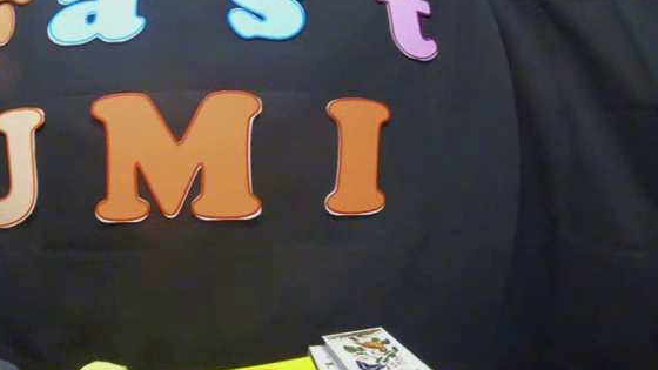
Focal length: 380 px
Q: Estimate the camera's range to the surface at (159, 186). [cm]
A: 76.2 centimetres.
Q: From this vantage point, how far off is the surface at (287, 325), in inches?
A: 34.6 inches.
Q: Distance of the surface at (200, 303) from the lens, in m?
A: 0.804 metres.
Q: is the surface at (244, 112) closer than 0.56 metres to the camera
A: No.
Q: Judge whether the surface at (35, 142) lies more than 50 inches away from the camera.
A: No.
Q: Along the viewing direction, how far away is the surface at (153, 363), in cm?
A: 76.2 centimetres.
